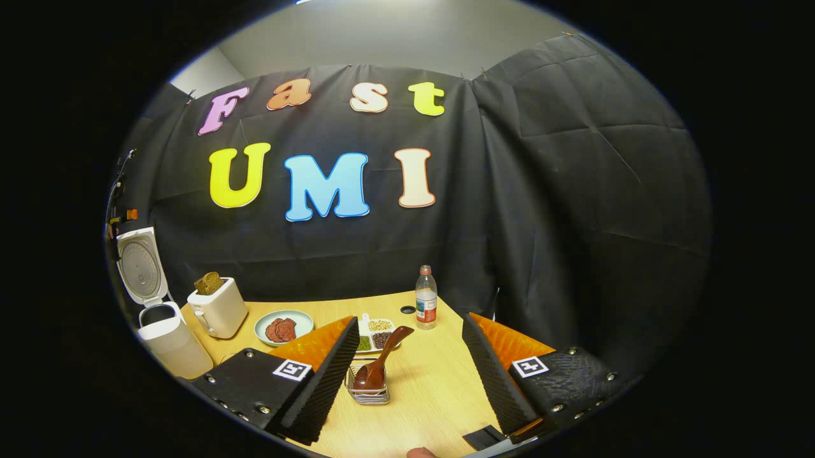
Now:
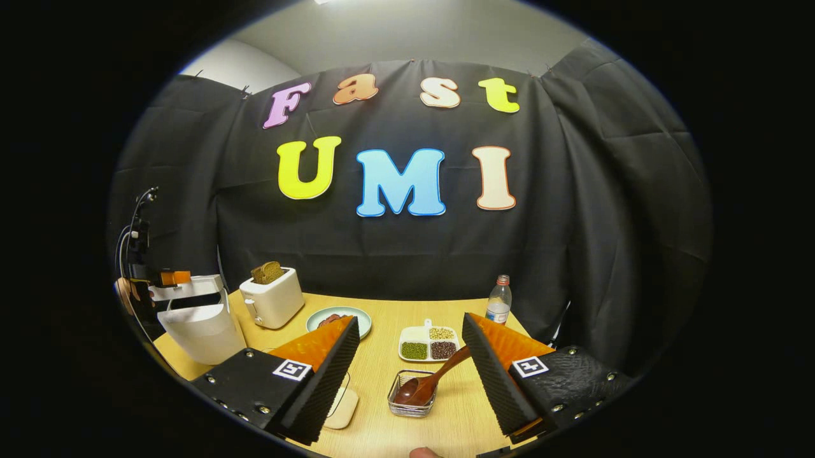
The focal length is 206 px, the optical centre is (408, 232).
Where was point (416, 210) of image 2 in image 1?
[341, 212]
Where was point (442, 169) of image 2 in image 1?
[365, 172]
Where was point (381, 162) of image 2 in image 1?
[308, 167]
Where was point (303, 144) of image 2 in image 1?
[234, 151]
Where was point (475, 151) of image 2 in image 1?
[397, 153]
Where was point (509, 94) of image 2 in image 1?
[436, 98]
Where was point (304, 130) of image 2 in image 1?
[236, 137]
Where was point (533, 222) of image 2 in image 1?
[453, 216]
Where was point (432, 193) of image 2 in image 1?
[356, 195]
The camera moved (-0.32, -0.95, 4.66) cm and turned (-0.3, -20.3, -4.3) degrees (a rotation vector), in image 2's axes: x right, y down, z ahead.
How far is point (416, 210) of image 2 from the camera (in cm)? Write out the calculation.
Match in image 1: (341, 212)
Lens distortion: small
With the camera's turn undone = (341, 212) rotated by (0.3, 20.3, 4.3) degrees = (418, 210)
Disparity in x = 418 - 416 = 2 px, too small to triangulate
Estimated depth ≈ 77.6 cm
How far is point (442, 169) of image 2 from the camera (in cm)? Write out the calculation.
Match in image 1: (365, 172)
Lens distortion: too large to triangulate
Estimated depth ≈ 75.7 cm
